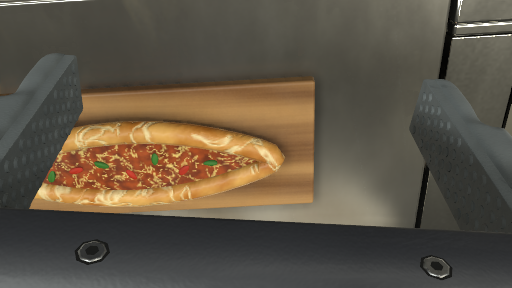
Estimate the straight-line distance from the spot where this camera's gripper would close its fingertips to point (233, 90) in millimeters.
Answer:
237

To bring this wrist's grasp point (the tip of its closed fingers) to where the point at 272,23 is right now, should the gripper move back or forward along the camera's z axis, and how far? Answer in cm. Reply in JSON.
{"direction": "forward", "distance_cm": 21.7}

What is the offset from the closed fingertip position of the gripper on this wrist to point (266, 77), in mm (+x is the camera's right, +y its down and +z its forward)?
(10, -38, 243)

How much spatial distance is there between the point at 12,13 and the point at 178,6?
12.6 centimetres

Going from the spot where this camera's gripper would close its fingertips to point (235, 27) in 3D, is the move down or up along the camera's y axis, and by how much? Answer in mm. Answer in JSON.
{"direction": "up", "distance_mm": 74}

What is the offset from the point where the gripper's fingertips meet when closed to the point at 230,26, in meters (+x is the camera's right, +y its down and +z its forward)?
(-0.018, -0.074, 0.218)

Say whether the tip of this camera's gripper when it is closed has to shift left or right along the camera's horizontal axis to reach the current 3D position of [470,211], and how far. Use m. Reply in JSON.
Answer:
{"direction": "right", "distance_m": 0.056}

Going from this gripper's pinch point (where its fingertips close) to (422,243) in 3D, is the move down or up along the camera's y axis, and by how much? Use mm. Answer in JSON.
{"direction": "down", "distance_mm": 32}

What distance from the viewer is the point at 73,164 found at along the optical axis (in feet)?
1.378

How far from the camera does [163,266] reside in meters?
0.069

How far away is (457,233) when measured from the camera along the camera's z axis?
0.262ft

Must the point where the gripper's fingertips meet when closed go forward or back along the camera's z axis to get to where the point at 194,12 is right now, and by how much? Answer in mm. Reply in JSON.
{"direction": "forward", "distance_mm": 211}

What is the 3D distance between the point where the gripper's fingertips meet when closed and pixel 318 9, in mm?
233

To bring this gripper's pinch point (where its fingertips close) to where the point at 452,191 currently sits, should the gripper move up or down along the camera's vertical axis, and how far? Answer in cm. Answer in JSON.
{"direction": "down", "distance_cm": 3.0}

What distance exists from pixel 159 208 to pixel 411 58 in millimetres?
263

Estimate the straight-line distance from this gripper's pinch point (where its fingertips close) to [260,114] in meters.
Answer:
0.248

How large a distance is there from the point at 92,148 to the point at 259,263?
36.7 centimetres

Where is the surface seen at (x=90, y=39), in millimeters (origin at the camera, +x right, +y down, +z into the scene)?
(-130, -82, 385)

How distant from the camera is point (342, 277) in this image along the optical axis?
0.070 m

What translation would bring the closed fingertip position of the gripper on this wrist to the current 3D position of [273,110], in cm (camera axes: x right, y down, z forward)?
(1.6, -1.1, 24.6)
